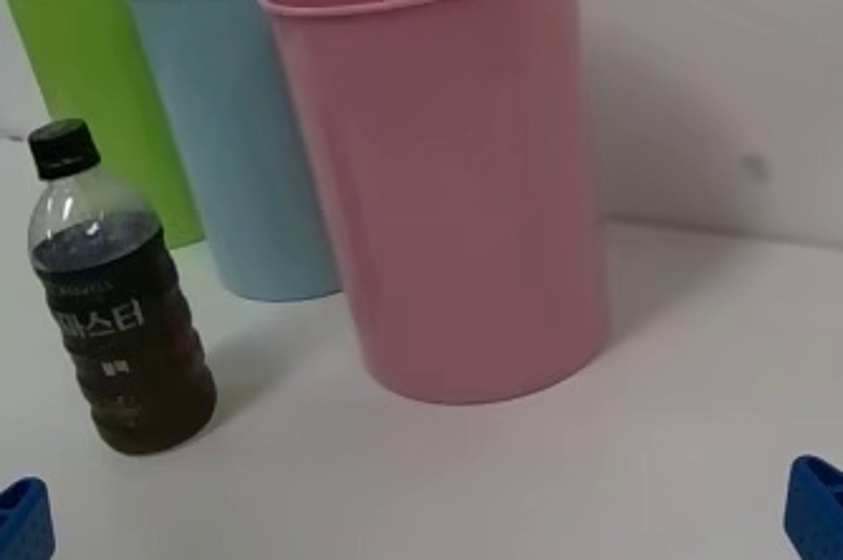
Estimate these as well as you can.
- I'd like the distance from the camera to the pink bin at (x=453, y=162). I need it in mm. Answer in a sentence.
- In camera coordinates, the pink bin at (x=453, y=162) has a depth of 477 mm.
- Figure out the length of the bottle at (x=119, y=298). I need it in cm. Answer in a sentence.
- At its longest, the bottle at (x=119, y=298) measures roughly 18.6 cm.
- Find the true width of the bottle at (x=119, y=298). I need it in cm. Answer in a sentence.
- The bottle at (x=119, y=298) is approximately 6.6 cm in width.
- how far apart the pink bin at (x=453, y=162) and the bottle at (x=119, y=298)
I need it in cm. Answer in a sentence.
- The pink bin at (x=453, y=162) and the bottle at (x=119, y=298) are 18.2 cm apart.
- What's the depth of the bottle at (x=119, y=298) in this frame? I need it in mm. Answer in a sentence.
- The range from the camera to the bottle at (x=119, y=298) is 503 mm.
